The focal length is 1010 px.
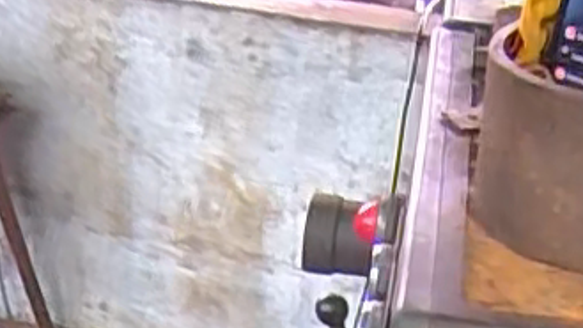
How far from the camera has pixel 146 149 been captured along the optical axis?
2002 millimetres

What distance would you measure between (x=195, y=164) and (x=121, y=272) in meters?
0.331

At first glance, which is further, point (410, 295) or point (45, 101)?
point (45, 101)

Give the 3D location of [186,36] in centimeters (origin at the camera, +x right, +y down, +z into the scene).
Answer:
(-19.7, -24.0, 191.0)

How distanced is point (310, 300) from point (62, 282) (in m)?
0.587

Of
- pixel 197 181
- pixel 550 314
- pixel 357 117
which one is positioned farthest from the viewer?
pixel 197 181

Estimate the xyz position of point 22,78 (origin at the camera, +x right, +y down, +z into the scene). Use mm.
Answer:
(-555, -176, 2071)

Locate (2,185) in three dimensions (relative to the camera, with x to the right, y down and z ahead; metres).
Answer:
(-0.579, 0.042, 2.000)

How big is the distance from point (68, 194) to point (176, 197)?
0.849 ft

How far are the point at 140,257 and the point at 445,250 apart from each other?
1.684m

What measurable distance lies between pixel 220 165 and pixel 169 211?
6.71 inches

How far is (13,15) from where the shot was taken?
203.1 centimetres

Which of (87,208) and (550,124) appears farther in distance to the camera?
(87,208)

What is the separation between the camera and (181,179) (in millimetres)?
1990

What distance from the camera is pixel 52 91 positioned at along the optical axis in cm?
204.9

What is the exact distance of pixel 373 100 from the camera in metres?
1.760

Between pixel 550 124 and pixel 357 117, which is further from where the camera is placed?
pixel 357 117

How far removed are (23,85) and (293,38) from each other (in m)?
0.623

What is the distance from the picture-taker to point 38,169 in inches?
83.63

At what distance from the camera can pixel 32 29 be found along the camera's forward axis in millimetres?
2027

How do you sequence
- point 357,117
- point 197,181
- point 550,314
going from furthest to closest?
point 197,181
point 357,117
point 550,314

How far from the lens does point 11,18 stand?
203.5 cm

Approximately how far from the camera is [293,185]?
1.885m
